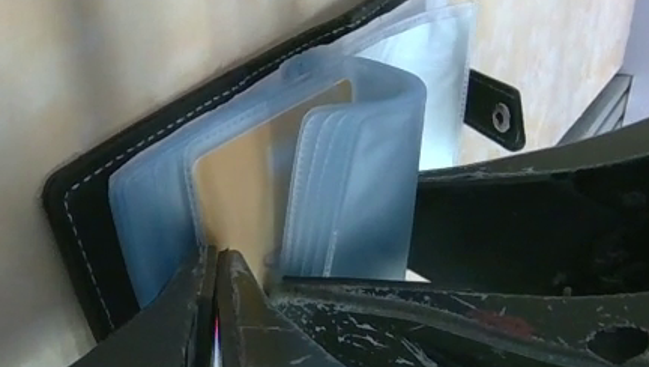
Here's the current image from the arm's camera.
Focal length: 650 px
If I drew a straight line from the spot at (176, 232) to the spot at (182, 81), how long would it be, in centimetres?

3.3 cm

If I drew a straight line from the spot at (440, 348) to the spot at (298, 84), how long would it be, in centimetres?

6.7 cm

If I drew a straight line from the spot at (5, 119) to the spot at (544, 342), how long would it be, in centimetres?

10.5 cm

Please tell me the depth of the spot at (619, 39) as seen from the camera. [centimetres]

63.2 cm

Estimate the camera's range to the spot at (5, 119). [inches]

4.0 in

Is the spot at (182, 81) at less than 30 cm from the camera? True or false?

true

